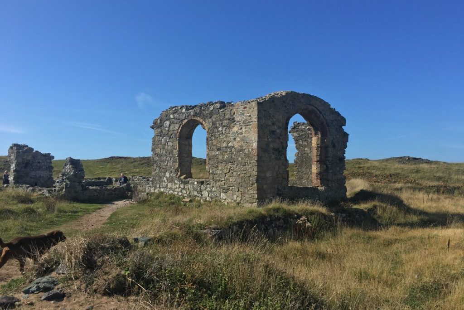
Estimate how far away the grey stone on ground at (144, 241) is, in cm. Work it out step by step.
Edges: (132, 239), (152, 239)
Physical size ≈ 39.0 cm
Apparent size = 152 - 132 = 20 px
Focal length ≈ 280 px
Depth = focal length * physical size / apparent size = 280 * 39.0 / 20 = 546.0 cm
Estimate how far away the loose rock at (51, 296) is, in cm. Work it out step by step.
Edges: (42, 296), (65, 296)
Physical size ≈ 32.7 cm
Apparent size = 65 - 42 = 23 px
Depth = focal length * physical size / apparent size = 280 * 32.7 / 23 = 398.1 cm
